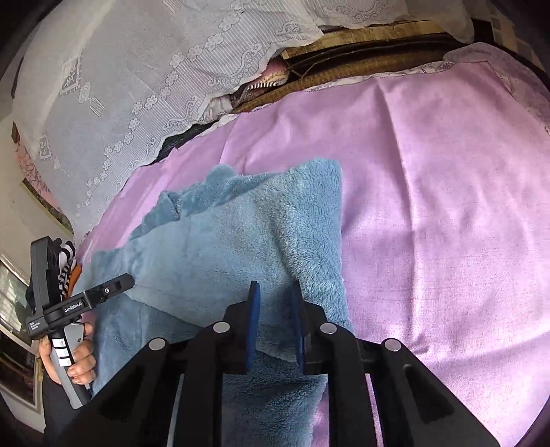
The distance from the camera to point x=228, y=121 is 397 millimetres.
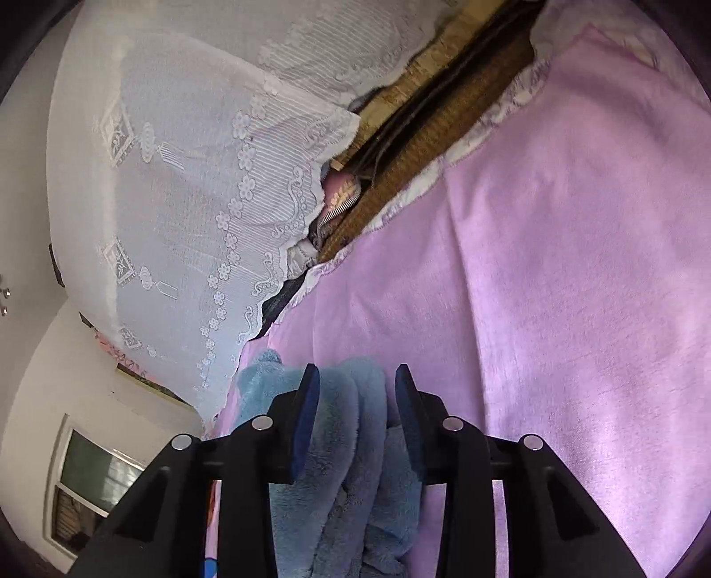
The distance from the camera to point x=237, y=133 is 352 millimetres.
